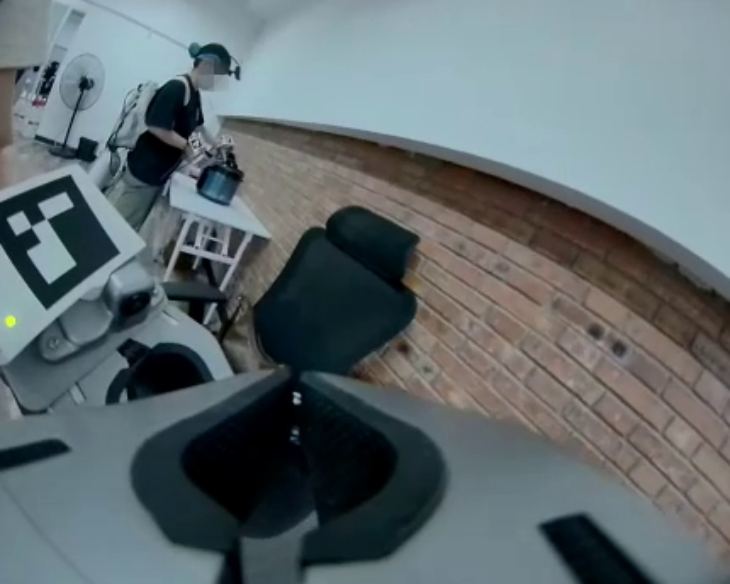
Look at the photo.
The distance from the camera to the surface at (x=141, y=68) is 173.3 cm.
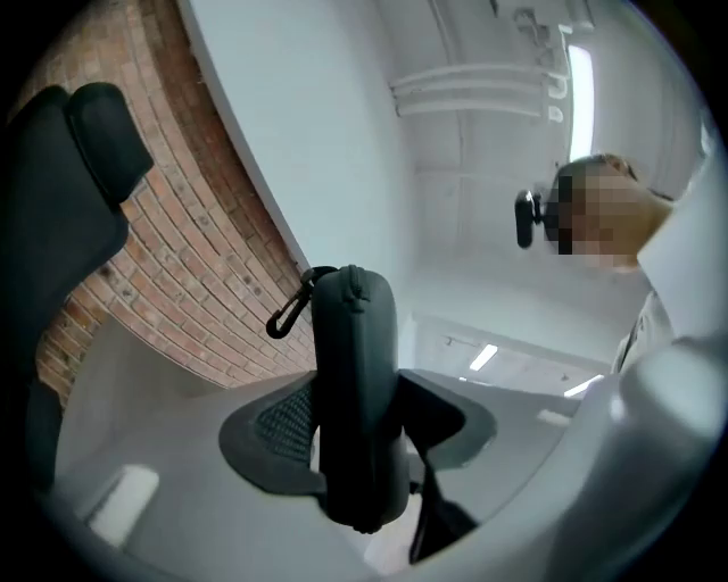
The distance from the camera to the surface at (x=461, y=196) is 165.5 cm.
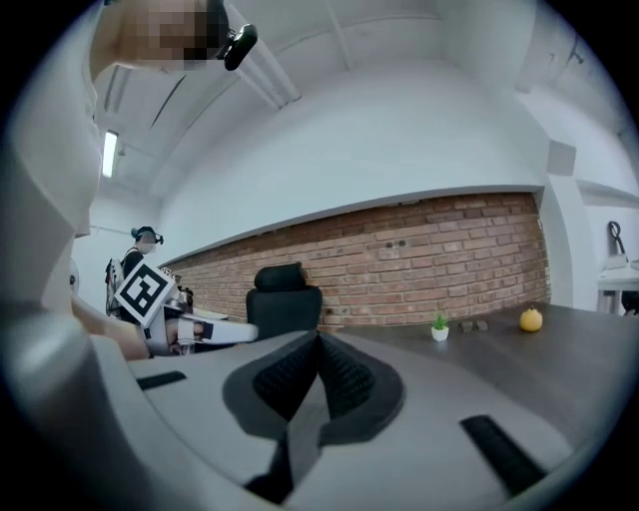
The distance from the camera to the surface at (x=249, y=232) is 105.4 cm.
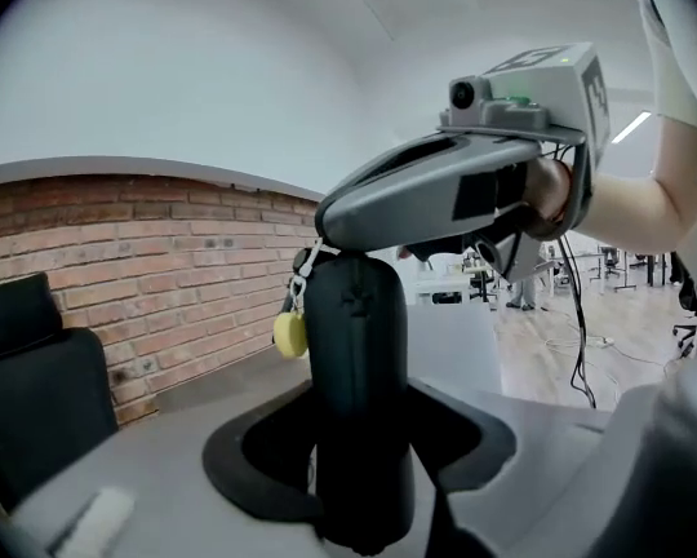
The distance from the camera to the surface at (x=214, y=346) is 59.4 cm.
